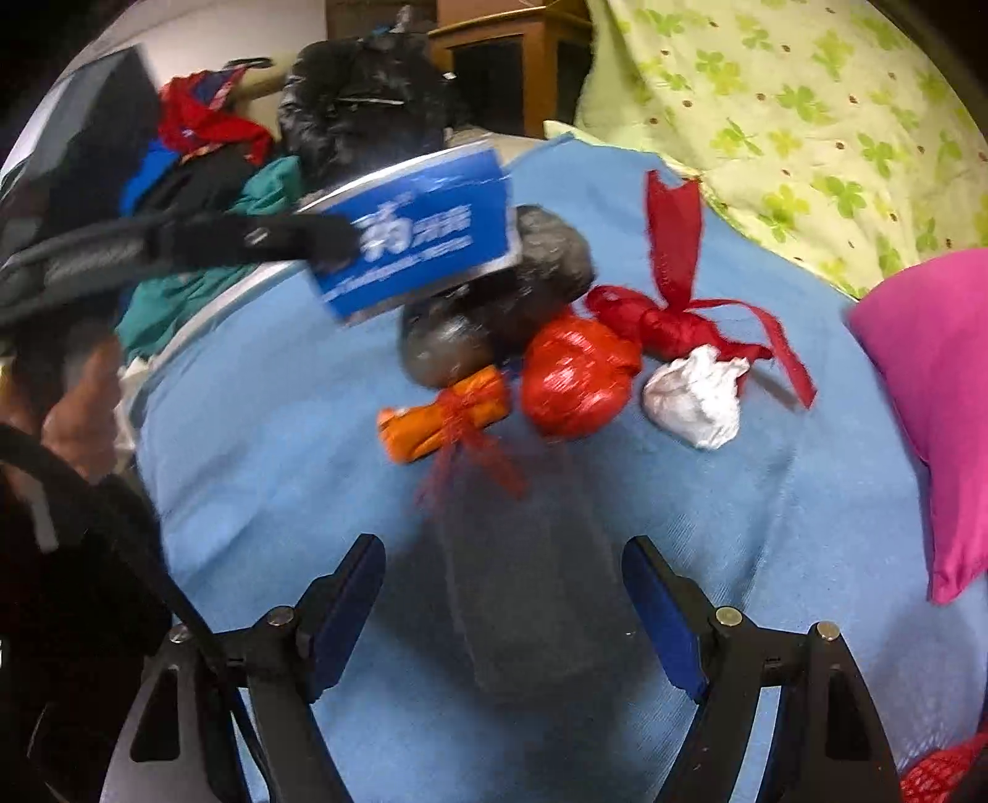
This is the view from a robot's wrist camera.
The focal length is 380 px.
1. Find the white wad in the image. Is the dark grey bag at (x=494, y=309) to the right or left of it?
Left
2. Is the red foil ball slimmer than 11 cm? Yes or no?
Yes
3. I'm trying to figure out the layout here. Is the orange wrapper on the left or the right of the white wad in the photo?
Left
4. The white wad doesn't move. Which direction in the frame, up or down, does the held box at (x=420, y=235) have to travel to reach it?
Down
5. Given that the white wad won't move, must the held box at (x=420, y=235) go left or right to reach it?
Right
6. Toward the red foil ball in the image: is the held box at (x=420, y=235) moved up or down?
Down
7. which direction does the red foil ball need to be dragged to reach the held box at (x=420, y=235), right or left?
Left
